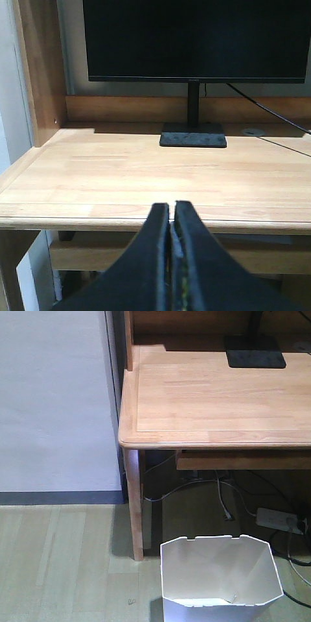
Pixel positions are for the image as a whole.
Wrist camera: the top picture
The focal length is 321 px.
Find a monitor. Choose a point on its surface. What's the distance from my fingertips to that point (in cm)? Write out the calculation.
Where the fingertips would meet: pixel (172, 224), depth ≈ 12.0 cm
Monitor: pixel (197, 39), depth ≈ 77.6 cm
Ahead = object depth − fingertip depth = 77.6 − 12.0 = 65.6 cm
Right of the fingertips ≈ 6.1 cm
Down from the fingertips ≈ -28.4 cm
Distance = √(ahead² + right² + down²) = √(65.6² + 6.1² + (-28.4)²) = 71.7 cm
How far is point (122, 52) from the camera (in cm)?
79.2
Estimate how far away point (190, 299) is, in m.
0.080
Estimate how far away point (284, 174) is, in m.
0.675
